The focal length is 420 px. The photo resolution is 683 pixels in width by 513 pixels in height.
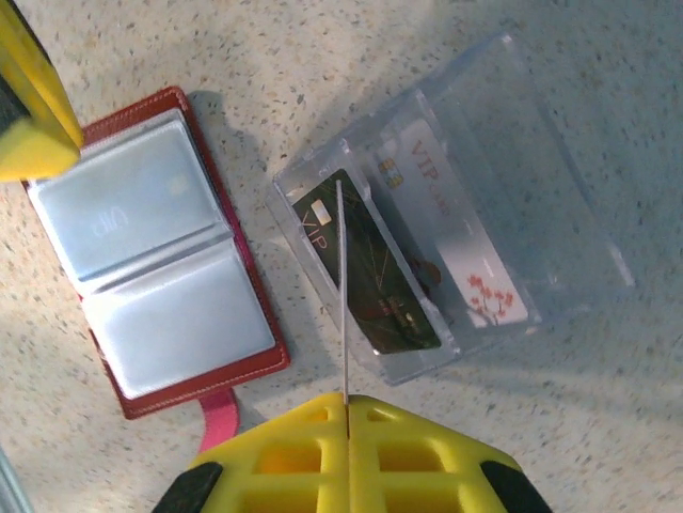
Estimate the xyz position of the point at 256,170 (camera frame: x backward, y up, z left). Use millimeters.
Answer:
(-218, 47, 45)

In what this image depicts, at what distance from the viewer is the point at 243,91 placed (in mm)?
213

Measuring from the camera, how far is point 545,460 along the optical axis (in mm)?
224

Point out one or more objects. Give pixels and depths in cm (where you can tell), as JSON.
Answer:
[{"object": "white card", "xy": [470, 267], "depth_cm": 16.7}, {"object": "clear box", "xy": [534, 182]}, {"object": "dark card", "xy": [374, 283], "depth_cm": 18.5}, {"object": "thin card", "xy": [343, 289]}]

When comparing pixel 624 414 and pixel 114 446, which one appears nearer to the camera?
pixel 624 414

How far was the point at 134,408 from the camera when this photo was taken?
9.24 inches

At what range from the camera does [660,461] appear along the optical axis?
21.8 centimetres

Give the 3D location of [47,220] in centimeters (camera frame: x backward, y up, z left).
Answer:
(-21.9, 2.1, 15.7)

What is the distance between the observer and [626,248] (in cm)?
20.5

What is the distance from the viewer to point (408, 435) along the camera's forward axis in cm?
7.1

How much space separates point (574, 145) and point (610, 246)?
0.173 feet

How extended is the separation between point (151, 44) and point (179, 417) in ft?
0.673

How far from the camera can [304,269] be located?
0.223 m

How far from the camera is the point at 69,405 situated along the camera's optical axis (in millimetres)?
249

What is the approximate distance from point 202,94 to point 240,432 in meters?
0.187

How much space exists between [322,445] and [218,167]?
18.2 centimetres

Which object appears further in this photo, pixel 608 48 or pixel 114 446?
pixel 114 446

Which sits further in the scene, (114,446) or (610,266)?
(114,446)
